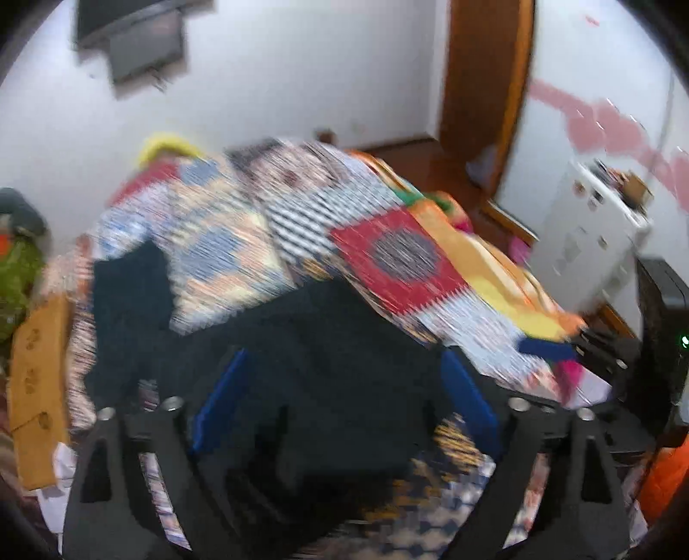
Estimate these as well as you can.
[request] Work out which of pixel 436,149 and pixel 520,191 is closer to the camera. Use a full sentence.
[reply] In the comparison between pixel 436,149 and pixel 520,191, the closer to the camera is pixel 520,191.
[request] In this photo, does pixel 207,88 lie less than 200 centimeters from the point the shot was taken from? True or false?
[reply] True
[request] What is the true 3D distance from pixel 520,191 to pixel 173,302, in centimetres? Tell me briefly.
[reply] As the crow flies, pixel 520,191 to pixel 173,302 is 148.5 centimeters.
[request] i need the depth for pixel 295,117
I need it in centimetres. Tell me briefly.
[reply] The distance between the lens and pixel 295,117 is 139.7 centimeters.
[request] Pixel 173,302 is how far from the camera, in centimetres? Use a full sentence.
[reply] The estimated depth of pixel 173,302 from the camera is 30.8 centimeters.
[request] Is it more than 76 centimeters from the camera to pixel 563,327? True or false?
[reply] False
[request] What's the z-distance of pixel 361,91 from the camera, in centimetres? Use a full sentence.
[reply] From the look of it, pixel 361,91 is 150.3 centimeters from the camera.
